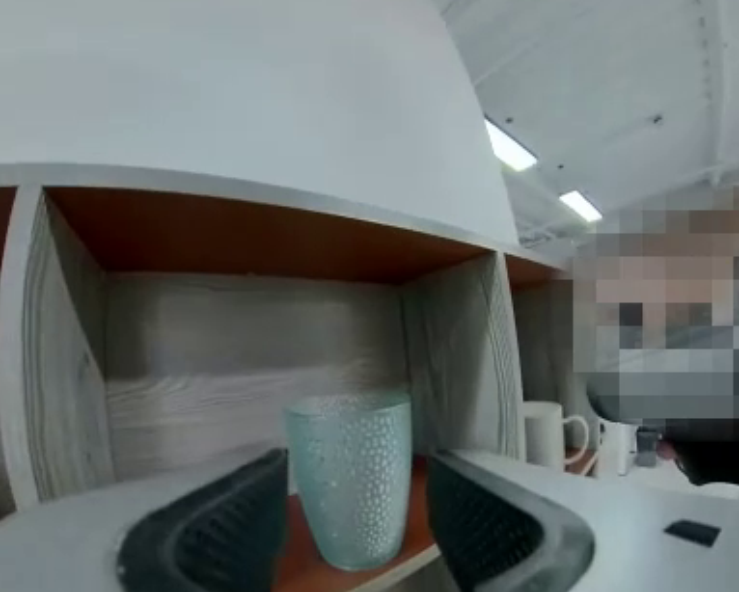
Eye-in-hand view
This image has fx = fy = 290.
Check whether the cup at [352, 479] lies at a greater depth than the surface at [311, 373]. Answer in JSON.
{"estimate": false}
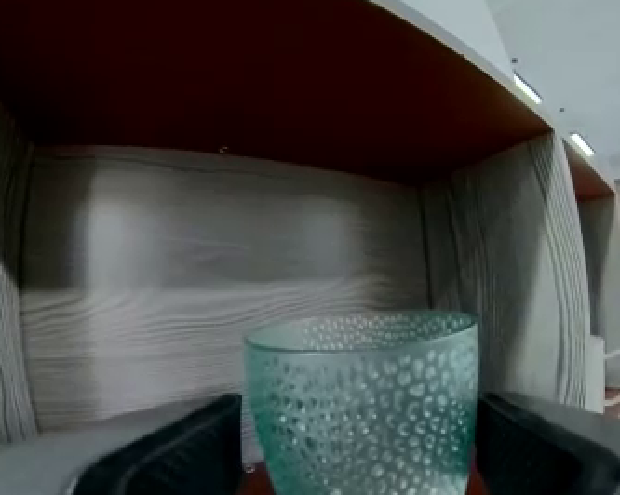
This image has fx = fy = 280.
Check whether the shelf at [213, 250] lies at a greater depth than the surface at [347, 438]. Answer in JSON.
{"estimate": true}
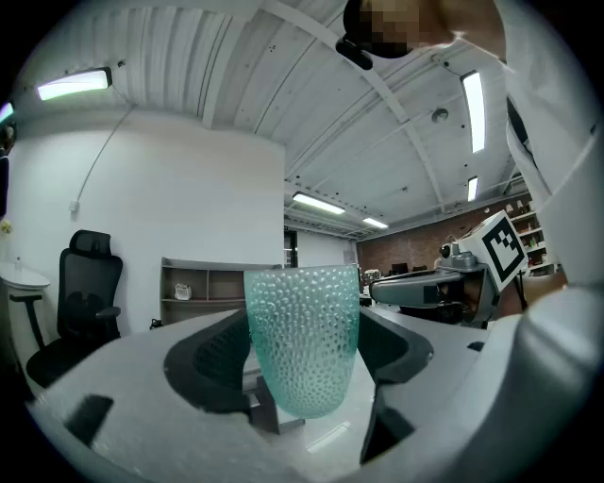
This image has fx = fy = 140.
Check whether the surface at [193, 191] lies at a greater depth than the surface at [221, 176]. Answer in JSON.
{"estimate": false}
